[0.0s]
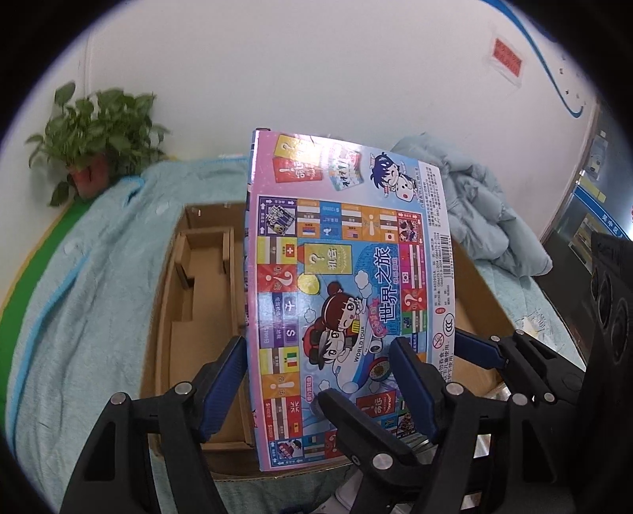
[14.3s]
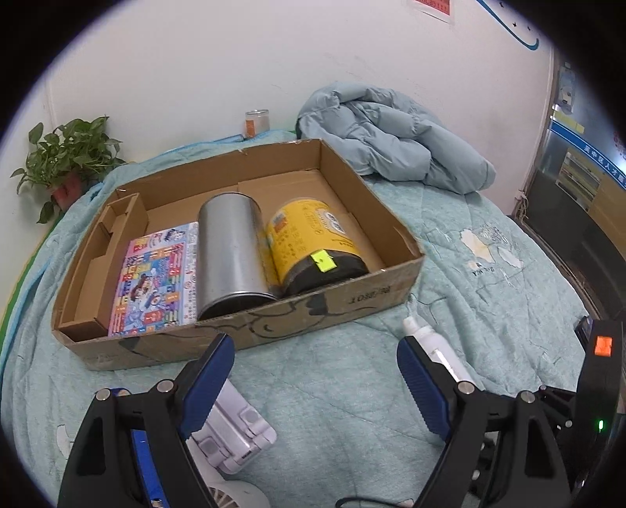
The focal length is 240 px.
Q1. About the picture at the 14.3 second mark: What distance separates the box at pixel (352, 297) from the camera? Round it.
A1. 22 centimetres, roughly.

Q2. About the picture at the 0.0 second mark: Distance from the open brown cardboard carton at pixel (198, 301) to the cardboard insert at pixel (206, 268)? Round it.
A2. My estimate is 5 centimetres.

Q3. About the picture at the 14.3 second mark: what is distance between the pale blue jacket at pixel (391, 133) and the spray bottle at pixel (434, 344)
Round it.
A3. About 43 centimetres apart.

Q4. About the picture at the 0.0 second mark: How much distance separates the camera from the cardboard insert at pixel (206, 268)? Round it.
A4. The depth is 29 centimetres.

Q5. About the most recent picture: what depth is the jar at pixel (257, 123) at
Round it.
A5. The depth is 67 centimetres.

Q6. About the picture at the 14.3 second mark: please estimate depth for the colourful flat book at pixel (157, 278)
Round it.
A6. Roughly 24 centimetres from the viewpoint.

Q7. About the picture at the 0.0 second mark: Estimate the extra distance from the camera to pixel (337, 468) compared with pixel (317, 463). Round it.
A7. Around 9 centimetres, I think.

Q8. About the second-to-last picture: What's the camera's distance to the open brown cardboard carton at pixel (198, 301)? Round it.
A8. The depth is 25 centimetres.

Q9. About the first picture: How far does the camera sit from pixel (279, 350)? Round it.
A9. Pixel (279, 350) sits about 11 centimetres away.

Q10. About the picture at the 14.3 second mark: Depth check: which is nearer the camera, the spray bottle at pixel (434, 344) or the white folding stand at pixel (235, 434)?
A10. The white folding stand is in front.

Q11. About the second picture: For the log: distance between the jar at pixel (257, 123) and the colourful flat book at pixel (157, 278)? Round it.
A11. About 65 centimetres, straight-line.

